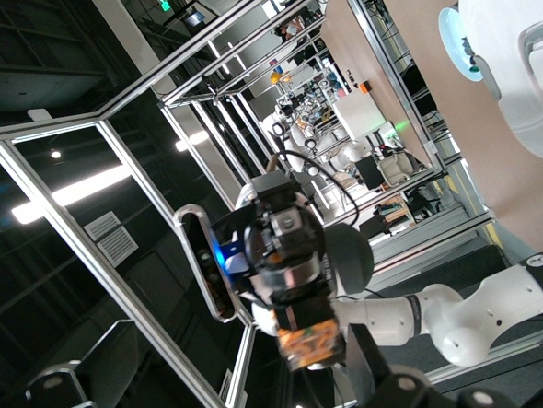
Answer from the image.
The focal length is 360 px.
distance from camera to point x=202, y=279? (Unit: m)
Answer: about 0.354 m
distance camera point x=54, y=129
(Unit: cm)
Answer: about 116.9 cm
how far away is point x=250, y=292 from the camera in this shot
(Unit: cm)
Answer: about 31.8 cm
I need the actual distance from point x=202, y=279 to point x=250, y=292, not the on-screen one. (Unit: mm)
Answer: about 62 mm
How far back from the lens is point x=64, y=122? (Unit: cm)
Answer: about 122.9 cm
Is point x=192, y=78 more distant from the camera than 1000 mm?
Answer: yes
